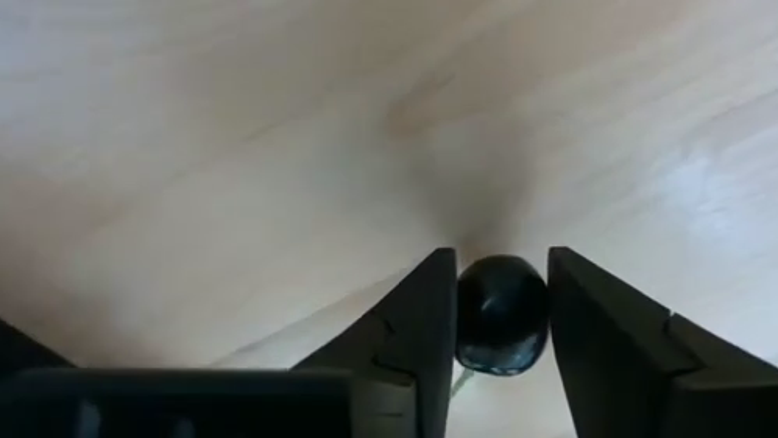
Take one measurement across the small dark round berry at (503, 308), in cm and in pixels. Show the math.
Real size ≈ 2.5 cm
Edges: (500, 376), (506, 256)
Apparent size = sqrt((506 - 500)^2 + (376 - 256)^2) = 120 px
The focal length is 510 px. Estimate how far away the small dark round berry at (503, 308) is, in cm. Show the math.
Distance from the camera = focal length * real size / apparent size = 510 * 2.5 / 120 = 10.6 cm
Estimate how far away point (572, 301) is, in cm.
7.7
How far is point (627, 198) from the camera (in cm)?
12.5
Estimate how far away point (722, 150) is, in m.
0.120
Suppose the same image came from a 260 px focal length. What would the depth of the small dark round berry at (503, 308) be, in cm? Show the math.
Distance from the camera = focal length * real size / apparent size = 260 * 2.5 / 120 = 5.4 cm
